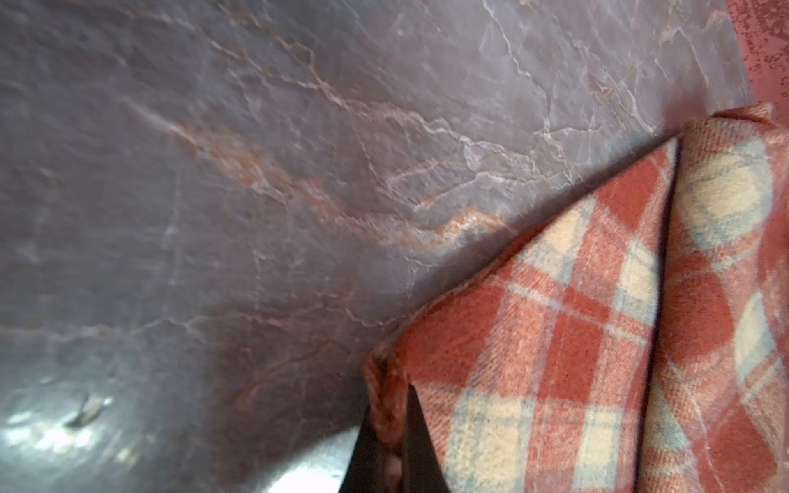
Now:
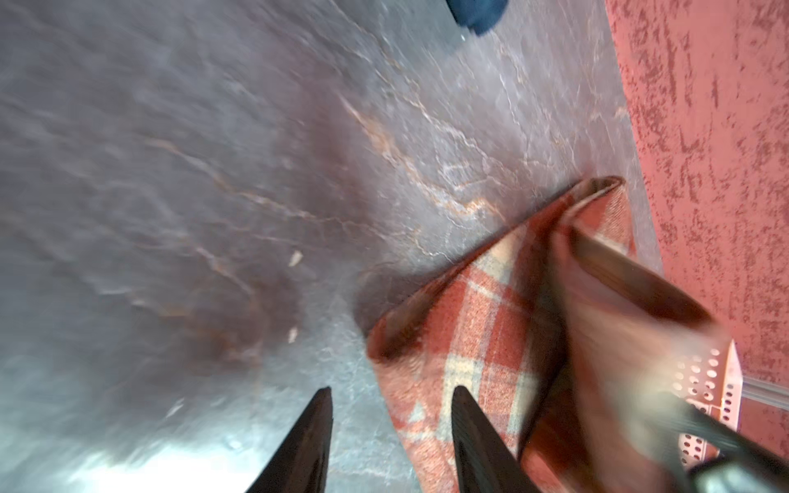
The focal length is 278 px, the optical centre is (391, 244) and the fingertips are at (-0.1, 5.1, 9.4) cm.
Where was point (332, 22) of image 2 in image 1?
out of view
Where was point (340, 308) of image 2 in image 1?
[206, 458]
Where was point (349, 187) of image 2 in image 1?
[187, 260]
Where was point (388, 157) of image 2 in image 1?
[264, 189]
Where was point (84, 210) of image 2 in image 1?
out of view
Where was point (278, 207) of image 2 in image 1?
[29, 335]
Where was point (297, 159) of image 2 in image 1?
[54, 241]
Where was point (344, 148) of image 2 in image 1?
[161, 197]
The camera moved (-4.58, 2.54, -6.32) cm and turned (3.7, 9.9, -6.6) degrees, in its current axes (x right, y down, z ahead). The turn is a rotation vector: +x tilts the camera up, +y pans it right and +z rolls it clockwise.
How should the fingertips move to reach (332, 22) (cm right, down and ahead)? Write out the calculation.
In image 1: out of view, so can't triangulate
Depth ~ 11.6 cm
Right of the camera ~ -2.5 cm
Down from the camera ~ -8.7 cm
From the fingertips = (right, down, depth) - fingertips = (-2.5, -8.7, 11.6) - (-0.1, 5.1, 9.4) = (-2.4, -13.8, 2.2) cm
Would closing now pinch that exact spot? no
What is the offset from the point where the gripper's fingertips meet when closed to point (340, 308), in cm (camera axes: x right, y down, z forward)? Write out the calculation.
In image 1: (206, 458)
Lens distortion: small
With the camera's turn undone = (206, 458) rotated by (-3.7, -9.9, 6.6) degrees = (80, 496)
Disparity in x = 80 - 340 = -260 px
Pixels from centre = 80 - 391 = -311 px
Depth = (focal length * move right - pixels from centre * move ahead) / disparity = (278 * (-4.58) - (-311) * (-6.32)) / (-260) = (-1273.24 - 1965.52) / (-260) = -3238.76 / (-260) = 12.5 cm
Right of the camera ~ -2.3 cm
Down from the camera ~ 2.7 cm
From the fingertips = (right, down, depth) - fingertips = (-2.3, 2.7, 12.5) - (-0.1, 5.1, 9.4) = (-2.2, -2.4, 3.1) cm
Would closing now pinch that exact spot? no
